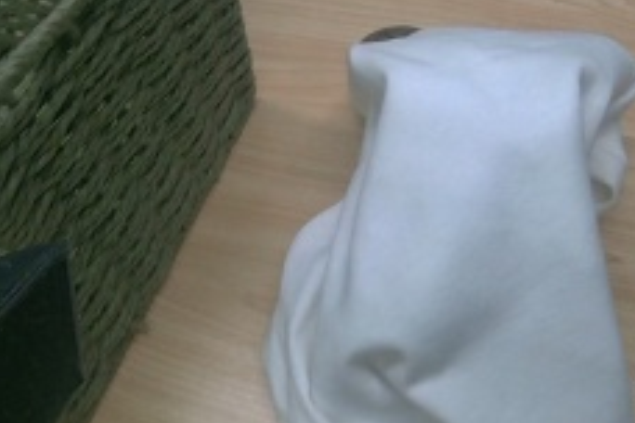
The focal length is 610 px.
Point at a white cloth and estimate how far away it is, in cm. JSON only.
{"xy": [447, 365], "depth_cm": 17.8}
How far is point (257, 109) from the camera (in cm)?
30.8
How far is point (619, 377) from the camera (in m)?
0.177
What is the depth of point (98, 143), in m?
0.195
